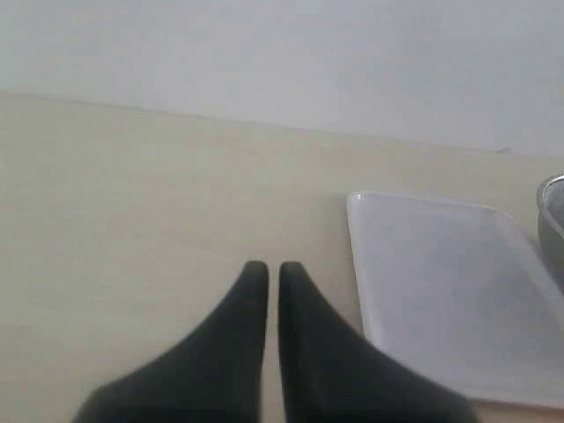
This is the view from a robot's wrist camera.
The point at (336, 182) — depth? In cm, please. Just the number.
54.5
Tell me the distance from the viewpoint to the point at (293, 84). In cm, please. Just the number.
63.0
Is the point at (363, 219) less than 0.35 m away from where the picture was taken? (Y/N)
N
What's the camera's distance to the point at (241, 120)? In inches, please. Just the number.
26.1
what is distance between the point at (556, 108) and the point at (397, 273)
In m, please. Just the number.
0.427
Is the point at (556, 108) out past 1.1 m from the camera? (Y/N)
N
